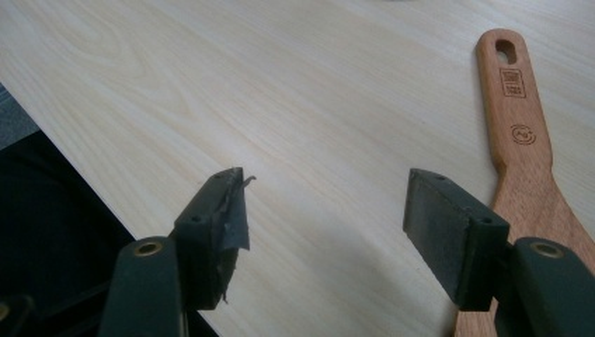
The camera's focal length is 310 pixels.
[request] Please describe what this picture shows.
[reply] A dark two-fingered gripper is held open over a pale wood-grain table, with a brown wooden spatula lying at the right.
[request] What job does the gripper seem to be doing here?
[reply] Probably picking up a wooden spatula
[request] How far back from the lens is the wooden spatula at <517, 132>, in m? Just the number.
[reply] 0.148
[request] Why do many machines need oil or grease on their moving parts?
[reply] It reduces friction and wear between the parts.
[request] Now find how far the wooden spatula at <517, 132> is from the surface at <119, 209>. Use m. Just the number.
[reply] 0.199
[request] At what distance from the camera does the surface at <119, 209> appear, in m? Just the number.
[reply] 0.150
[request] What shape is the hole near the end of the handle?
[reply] The hole is a rounded, elongated slot.
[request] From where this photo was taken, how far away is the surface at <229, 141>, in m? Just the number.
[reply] 0.165
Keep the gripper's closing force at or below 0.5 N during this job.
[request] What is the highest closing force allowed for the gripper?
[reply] The highest closing force allowed is 0.5 N.
